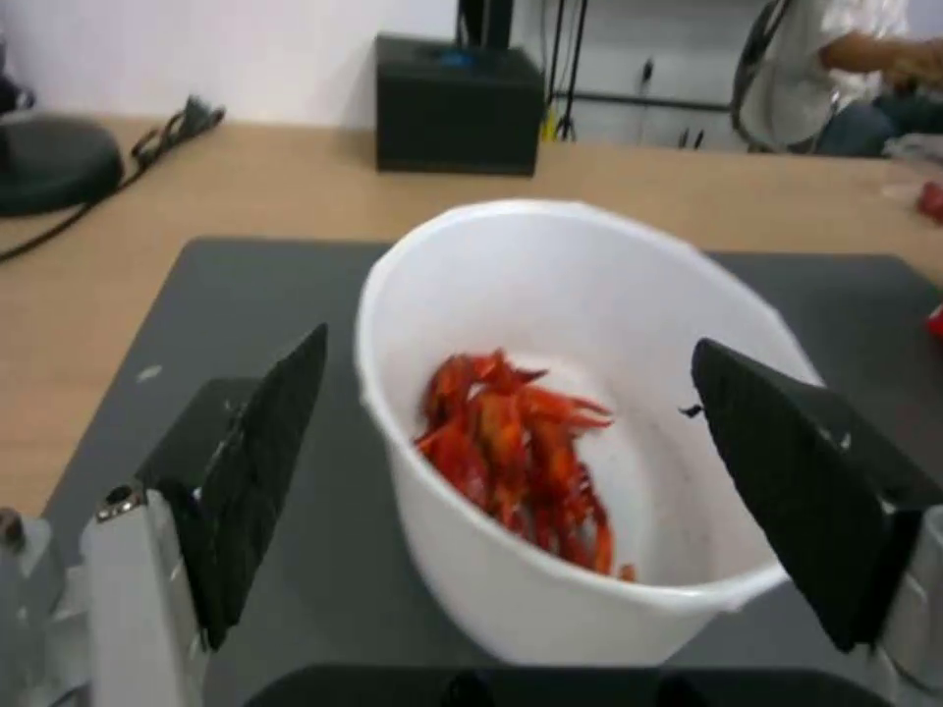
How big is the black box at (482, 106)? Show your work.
Real size ≈ 19.8 cm
Opposite edges: (376, 102), (542, 109)
Size in the image = √((542 − 376)² + (109 − 102)²) = 166 px
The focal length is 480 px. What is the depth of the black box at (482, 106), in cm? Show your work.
Distance from the camera = focal length × real size / size in the image = 480 × 19.8 / 166 = 57.3 cm
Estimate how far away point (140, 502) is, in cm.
7.5
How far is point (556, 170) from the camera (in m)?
0.65
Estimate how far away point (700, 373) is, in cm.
12.2
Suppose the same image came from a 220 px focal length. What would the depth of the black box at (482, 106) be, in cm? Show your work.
Distance from the camera = focal length × real size / size in the image = 220 × 19.8 / 166 = 26.2 cm
